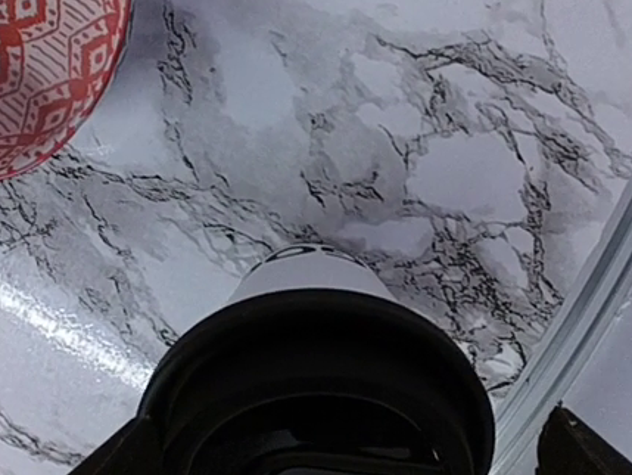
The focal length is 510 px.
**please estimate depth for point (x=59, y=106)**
Approximately 18.2cm.

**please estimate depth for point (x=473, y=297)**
Approximately 22.5cm.

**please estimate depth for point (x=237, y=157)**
Approximately 20.7cm.

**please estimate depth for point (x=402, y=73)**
Approximately 20.1cm.

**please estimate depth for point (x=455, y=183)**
Approximately 21.3cm.

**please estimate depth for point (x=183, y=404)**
Approximately 10.5cm.

